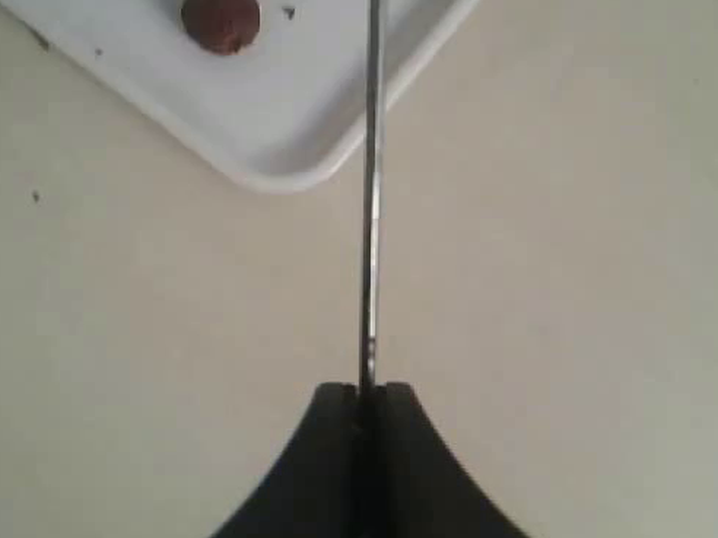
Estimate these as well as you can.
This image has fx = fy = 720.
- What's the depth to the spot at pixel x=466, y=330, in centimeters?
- Maybe 28.4 cm.
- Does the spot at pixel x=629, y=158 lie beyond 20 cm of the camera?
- yes
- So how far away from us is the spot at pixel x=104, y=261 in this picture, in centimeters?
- 27.8 cm from the camera.
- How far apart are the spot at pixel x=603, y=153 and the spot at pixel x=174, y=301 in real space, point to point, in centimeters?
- 17.8 cm or so.
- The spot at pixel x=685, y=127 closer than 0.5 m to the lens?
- yes
